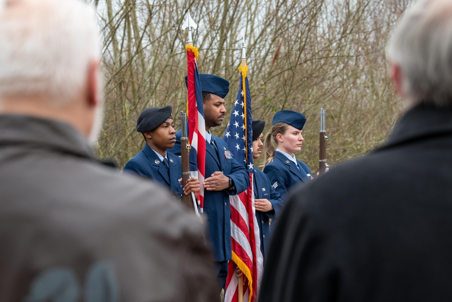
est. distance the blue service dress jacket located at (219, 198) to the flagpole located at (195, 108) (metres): 0.51
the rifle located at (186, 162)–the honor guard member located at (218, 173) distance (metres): 0.26
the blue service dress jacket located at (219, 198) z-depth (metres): 4.75
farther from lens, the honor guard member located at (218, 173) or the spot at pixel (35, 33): honor guard member located at (218, 173)
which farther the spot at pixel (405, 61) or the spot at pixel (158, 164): spot at pixel (158, 164)
